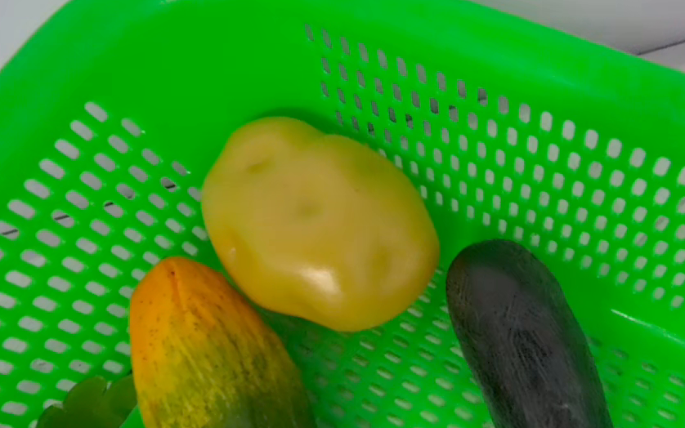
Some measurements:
Looking through the camera, pixel (229, 108) is about 0.233 m away.
Looking through the camera, pixel (511, 165) is about 0.181 m away.
Looking through the camera, pixel (320, 292) is about 0.194 m away.
Looking through the camera, pixel (302, 218) is about 0.198 m away.
Looking through the camera, pixel (369, 137) is about 0.219 m away.
Looking through the camera, pixel (5, 144) is about 0.196 m away.
Pixel (569, 245) appears at a camera distance of 0.192 m.
